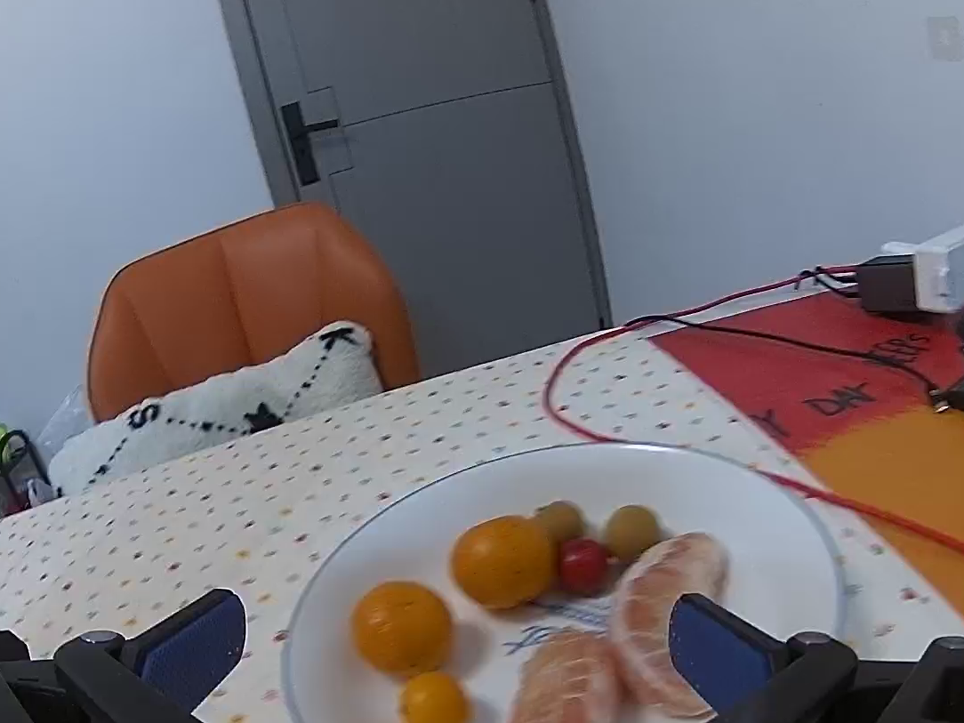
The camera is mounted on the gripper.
The small orange fruit located at <402, 627> is approximately 3.8 cm in width.
The range from the camera to the red fruit located at <580, 558> is 26.7 cm.
The direct distance between the small orange fruit located at <402, 627> and the plate located at <783, 582> works out to 14.2 cm.
